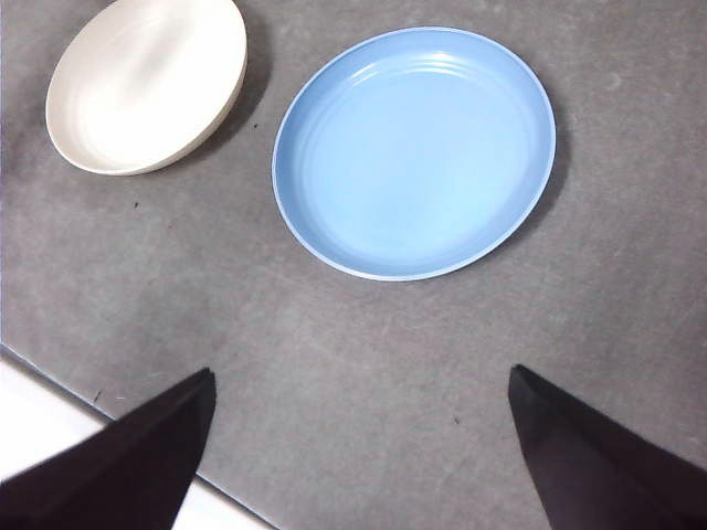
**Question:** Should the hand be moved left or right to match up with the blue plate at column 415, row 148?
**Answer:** Right.

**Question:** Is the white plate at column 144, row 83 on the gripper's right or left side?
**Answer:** Left.

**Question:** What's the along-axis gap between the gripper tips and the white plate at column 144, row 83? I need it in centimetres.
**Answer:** 38.6 centimetres.

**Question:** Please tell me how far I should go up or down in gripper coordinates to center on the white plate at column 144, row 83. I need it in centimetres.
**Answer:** Up by 6.0 centimetres.

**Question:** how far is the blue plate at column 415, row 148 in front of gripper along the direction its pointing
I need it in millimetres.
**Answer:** 272 millimetres.

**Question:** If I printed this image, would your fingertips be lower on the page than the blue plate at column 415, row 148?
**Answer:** Yes.

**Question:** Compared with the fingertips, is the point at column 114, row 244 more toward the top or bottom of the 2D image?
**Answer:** Top.

